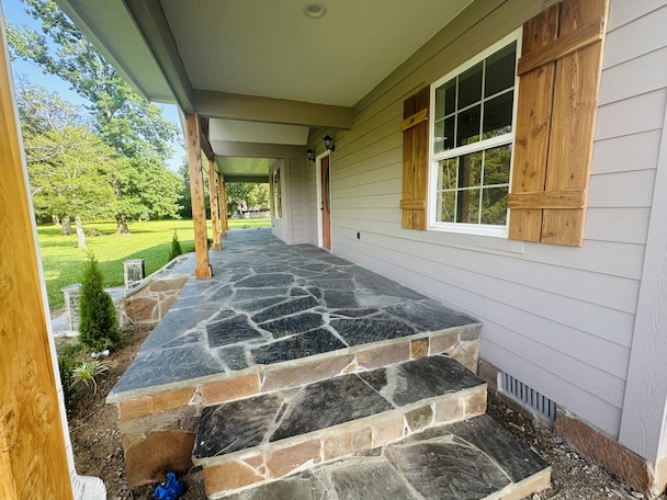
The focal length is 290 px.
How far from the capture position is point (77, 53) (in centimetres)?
1368

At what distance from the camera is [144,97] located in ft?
11.3

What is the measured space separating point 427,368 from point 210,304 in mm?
2141

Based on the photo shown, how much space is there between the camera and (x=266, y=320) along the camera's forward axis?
2.52 metres

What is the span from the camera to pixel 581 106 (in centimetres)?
156

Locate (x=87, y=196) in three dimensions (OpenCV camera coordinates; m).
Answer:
(-10.33, -2.24, 12.37)

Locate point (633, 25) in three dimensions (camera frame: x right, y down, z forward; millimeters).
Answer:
(1442, -1078, 1363)

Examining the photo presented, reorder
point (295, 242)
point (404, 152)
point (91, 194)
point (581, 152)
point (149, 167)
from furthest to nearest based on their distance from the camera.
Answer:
1. point (149, 167)
2. point (91, 194)
3. point (295, 242)
4. point (404, 152)
5. point (581, 152)

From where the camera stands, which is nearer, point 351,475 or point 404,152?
point 351,475

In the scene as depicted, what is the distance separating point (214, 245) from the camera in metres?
6.73

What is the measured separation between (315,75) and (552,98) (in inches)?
99.5

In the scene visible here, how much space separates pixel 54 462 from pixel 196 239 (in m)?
3.46

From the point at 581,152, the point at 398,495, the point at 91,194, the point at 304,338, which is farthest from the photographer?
the point at 91,194

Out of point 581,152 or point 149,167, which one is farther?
point 149,167

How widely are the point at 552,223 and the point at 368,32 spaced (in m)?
2.25

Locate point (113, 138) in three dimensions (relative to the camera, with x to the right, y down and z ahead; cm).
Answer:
(-1194, -606, 1594)

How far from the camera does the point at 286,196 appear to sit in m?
7.31

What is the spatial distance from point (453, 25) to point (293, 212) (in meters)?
5.35

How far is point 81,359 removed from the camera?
342cm

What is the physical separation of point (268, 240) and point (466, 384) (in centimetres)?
740

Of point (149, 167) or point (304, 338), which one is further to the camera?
point (149, 167)

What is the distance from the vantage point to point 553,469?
163 cm

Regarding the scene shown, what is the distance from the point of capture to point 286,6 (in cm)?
225
